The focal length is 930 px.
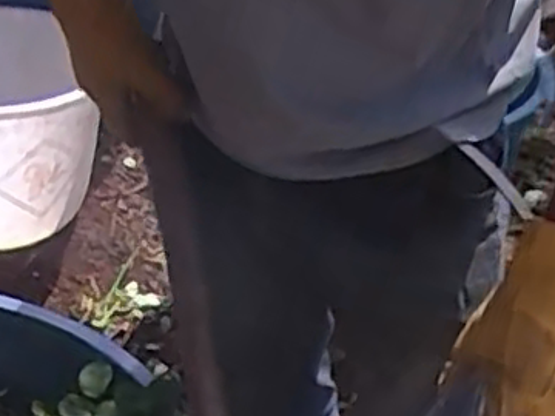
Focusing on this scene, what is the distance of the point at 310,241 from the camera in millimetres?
886

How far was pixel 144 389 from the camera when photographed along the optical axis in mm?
1077

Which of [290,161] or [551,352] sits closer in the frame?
[551,352]

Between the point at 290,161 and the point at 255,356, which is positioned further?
the point at 255,356

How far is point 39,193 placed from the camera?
1728 mm

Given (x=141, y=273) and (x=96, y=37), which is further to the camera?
(x=141, y=273)

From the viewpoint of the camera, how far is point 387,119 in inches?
30.94

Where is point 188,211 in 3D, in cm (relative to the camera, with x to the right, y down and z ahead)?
(-8.7, 0.4, 90.8)

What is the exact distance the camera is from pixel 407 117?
2.615ft

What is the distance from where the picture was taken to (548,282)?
0.689 m

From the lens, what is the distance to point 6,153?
1.632 metres

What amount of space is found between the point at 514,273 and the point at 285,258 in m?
0.260

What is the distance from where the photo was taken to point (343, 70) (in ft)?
2.372

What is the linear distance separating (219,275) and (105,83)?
8.79 inches

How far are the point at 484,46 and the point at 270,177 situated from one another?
0.222 metres

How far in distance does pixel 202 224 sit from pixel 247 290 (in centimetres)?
8.4

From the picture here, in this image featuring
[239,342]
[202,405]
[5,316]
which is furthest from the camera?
[5,316]

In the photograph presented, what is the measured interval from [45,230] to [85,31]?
1.016 m

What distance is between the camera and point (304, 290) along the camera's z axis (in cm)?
91.1

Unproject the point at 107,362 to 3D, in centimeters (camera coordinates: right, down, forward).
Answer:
(-20.5, 18.7, 111.0)

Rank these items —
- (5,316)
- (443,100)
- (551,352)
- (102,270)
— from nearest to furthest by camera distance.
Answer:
(551,352) < (443,100) < (5,316) < (102,270)

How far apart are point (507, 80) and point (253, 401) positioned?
1.432 ft

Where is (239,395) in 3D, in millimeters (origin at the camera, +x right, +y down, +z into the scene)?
(-42, 208, 1033)
